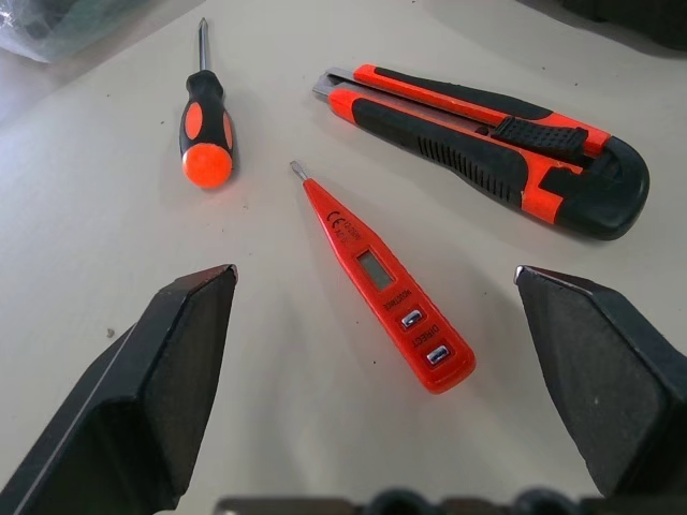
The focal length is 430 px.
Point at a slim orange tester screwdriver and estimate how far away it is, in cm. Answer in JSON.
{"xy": [433, 348], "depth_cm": 12.1}
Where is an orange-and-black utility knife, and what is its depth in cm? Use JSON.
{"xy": [540, 161], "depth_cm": 14.4}
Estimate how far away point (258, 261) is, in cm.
16.5
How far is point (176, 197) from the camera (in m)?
0.197
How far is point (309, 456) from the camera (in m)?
0.125
